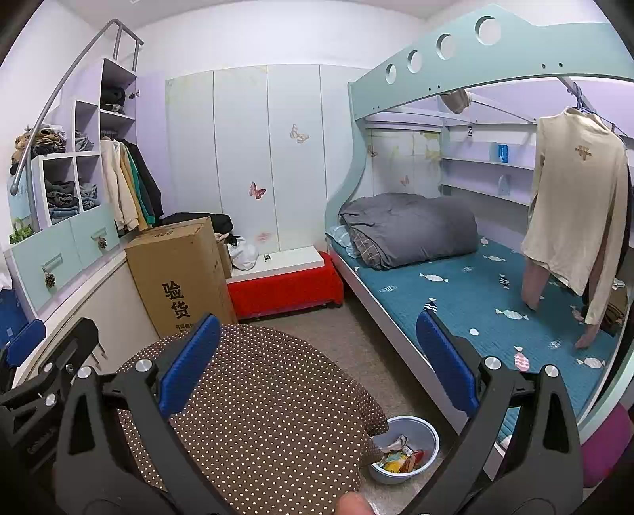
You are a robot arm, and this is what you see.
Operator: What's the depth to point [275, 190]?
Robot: 1782 millimetres
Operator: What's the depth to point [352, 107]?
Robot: 1675 millimetres
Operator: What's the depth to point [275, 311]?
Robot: 1685 millimetres
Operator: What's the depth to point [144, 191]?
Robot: 1169 millimetres
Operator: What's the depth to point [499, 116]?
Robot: 1253 millimetres
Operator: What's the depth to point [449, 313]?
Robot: 943 millimetres
